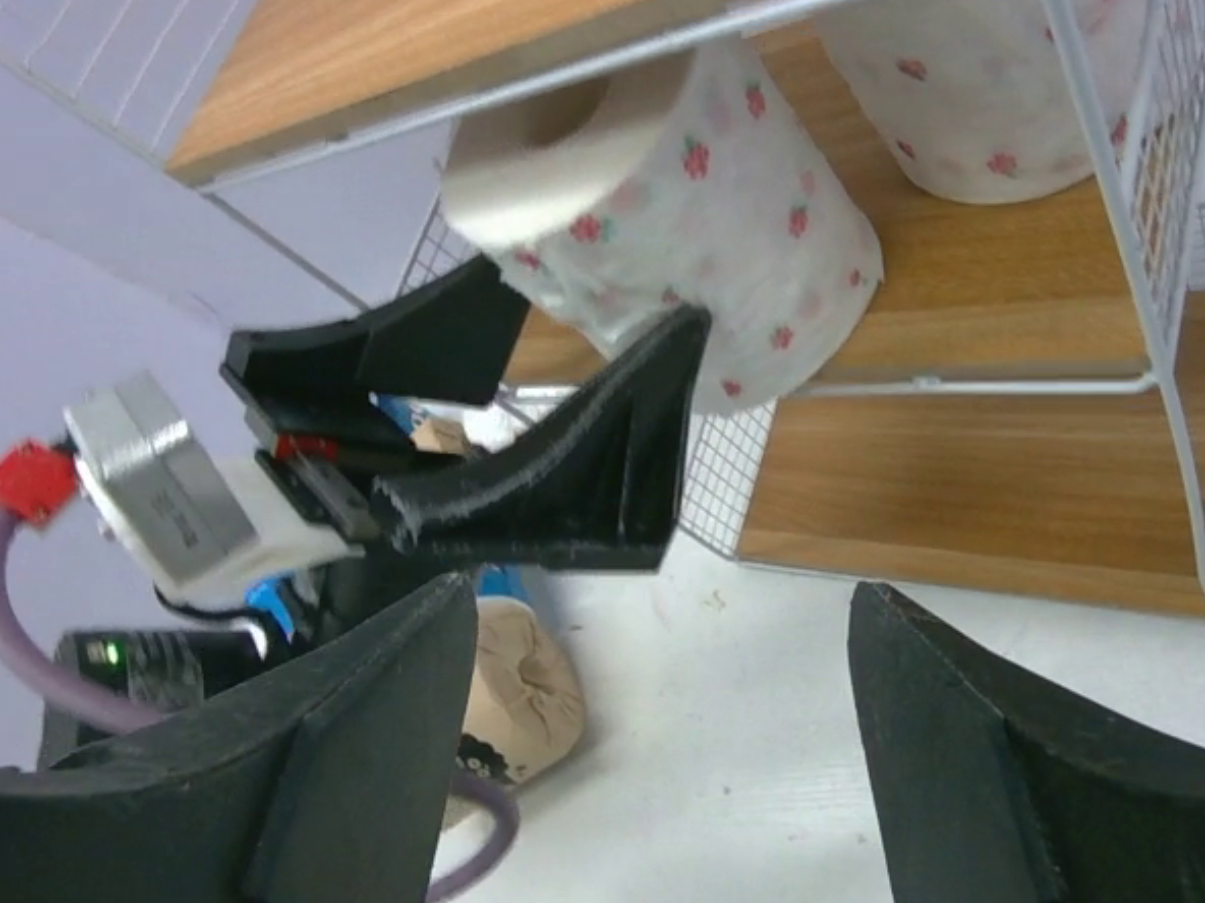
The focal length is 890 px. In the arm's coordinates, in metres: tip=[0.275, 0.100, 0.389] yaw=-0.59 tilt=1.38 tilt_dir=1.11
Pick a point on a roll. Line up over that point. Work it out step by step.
Roll: pixel (644, 192)
Spot straight below the gripper: (1110, 813)
Gap right in the picture ≈ -0.026 m
Gap up in the picture ≈ 0.131 m
Picture right, in the arm's axes = (cos(yaw), sin(yaw)) = (cos(-0.59), sin(-0.59)) = (0.831, -0.556)
Picture up, in the arm's axes = (-sin(yaw), cos(yaw)) = (0.556, 0.831)
Move = gap right * picture right + gap up * picture up = -0.026 * (0.831, -0.556) + 0.131 * (0.556, 0.831) = (0.051, 0.123) m
Target = tip + move = (0.275, 0.100) + (0.051, 0.123) = (0.326, 0.223) m
Distance to move = sqrt(0.051^2 + 0.123^2) = 0.133 m
Lined up before moving (within 0.02 m)? 0.133 >= 0.02, so no
